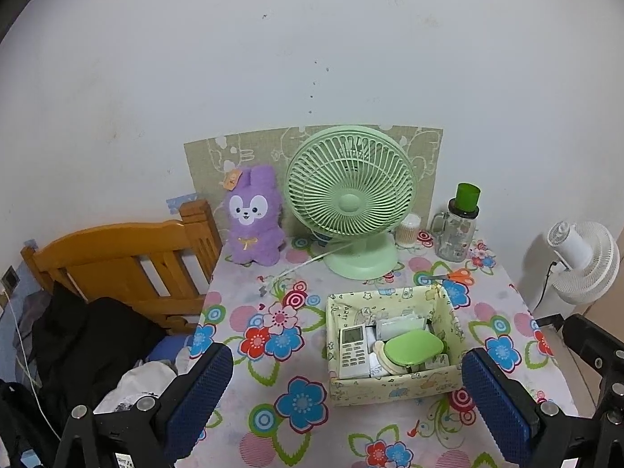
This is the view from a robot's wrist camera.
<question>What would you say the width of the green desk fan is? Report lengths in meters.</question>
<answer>0.211 metres</answer>
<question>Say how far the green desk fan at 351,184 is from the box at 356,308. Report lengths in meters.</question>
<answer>0.196 metres</answer>
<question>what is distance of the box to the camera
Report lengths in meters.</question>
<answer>0.445 metres</answer>
